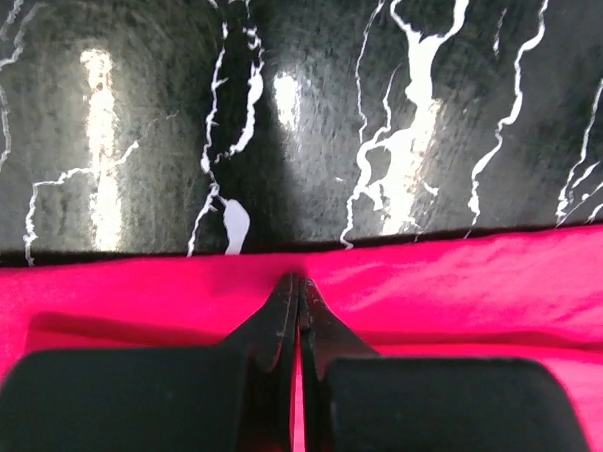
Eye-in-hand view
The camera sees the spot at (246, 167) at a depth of 125 mm.
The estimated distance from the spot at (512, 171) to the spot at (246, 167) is 101 mm.
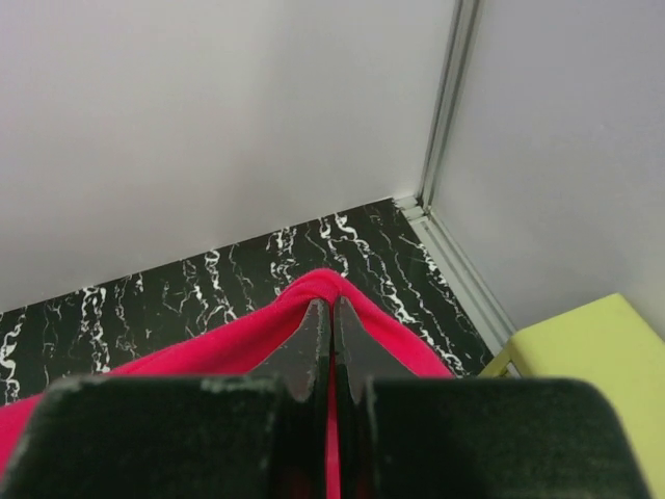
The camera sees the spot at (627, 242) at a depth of 447 mm.
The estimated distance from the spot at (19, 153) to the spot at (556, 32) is 654 mm.
